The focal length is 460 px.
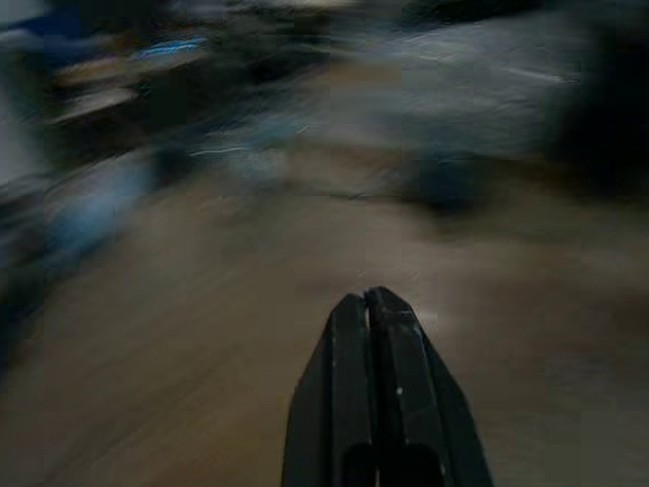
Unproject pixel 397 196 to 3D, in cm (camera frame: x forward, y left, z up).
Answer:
(34.1, -5.5, 3.5)

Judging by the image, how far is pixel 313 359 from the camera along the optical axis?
0.085 metres

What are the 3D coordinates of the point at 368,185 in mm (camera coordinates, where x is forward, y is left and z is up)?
(362, -35, 46)

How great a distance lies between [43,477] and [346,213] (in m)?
0.236

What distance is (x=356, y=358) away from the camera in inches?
3.15

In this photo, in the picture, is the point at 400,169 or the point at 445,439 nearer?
the point at 445,439

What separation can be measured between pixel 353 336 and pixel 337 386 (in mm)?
12

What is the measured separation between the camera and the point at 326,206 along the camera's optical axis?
35.8cm

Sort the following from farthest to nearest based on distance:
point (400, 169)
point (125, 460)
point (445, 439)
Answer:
point (400, 169)
point (125, 460)
point (445, 439)

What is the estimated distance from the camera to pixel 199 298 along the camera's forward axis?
12.13 inches

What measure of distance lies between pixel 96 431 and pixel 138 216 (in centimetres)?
23.3

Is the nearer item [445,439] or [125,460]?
[445,439]

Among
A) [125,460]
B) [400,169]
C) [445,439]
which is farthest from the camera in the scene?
[400,169]

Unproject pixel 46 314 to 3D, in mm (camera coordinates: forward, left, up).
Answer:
(336, 201, -51)

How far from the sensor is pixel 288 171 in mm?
414

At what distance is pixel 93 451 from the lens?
0.226 metres

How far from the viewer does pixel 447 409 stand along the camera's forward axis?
0.223 ft

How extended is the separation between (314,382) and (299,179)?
1.083 ft

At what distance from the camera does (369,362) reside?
0.079 metres

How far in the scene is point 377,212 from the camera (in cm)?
33.3

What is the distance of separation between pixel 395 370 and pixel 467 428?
13 mm
